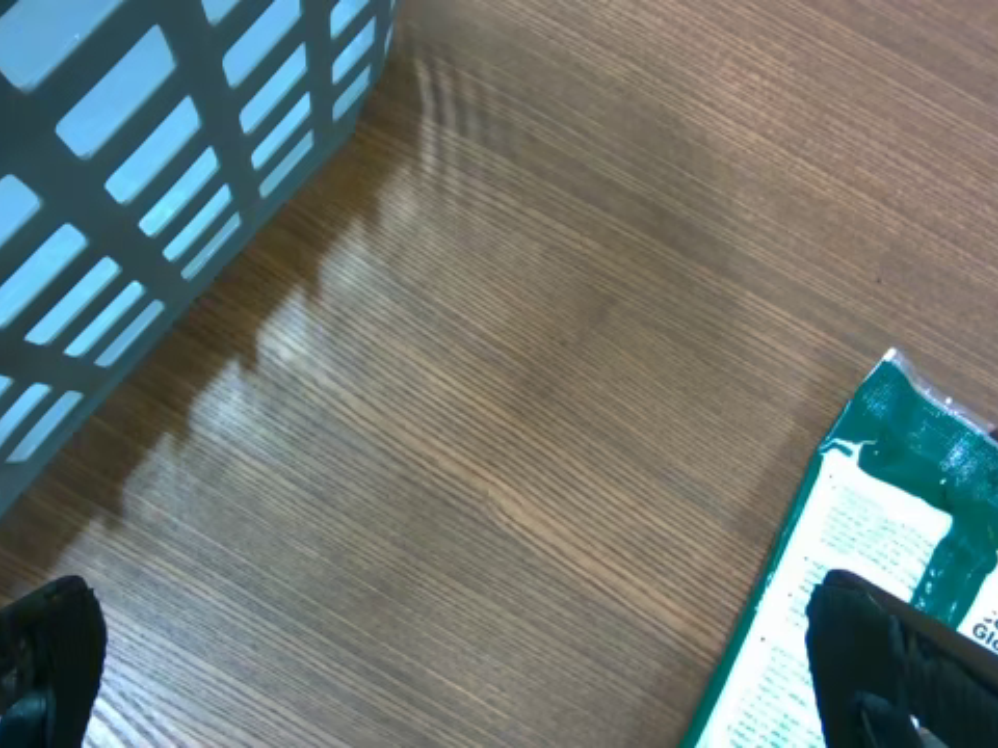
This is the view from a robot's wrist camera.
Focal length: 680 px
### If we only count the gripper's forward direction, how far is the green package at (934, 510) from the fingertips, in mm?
Estimated 137 mm.

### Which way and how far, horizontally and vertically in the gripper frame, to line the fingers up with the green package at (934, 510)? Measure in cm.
Move the gripper 18.3 cm to the right and 8.7 cm down.

